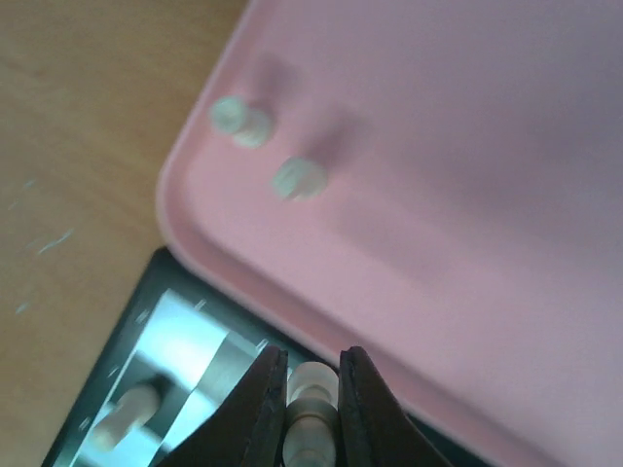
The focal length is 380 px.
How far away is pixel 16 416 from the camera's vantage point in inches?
8.02

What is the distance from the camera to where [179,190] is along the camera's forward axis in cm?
17.0

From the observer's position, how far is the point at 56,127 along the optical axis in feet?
0.601

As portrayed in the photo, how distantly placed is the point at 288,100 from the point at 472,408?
6.04 inches

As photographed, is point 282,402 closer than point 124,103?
Yes

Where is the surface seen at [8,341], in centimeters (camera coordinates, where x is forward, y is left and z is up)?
(20.0, 16.1, -5.7)

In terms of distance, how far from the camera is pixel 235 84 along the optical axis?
0.163 m

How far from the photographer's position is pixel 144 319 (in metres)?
0.168

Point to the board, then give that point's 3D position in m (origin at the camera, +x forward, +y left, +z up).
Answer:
(185,336), at (0.166, 0.055, -0.045)

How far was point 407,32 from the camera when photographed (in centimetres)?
15.2

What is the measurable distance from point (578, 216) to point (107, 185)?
0.680ft

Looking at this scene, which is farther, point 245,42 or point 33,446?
point 33,446

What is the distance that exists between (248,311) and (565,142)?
0.472 ft

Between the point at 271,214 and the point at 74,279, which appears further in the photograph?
the point at 74,279

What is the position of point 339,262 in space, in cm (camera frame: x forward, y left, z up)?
(16.6, -1.2, -1.3)

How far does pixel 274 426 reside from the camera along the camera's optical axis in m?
0.067

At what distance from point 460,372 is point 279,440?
11.0 cm

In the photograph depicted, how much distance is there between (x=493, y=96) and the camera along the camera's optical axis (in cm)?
15.0
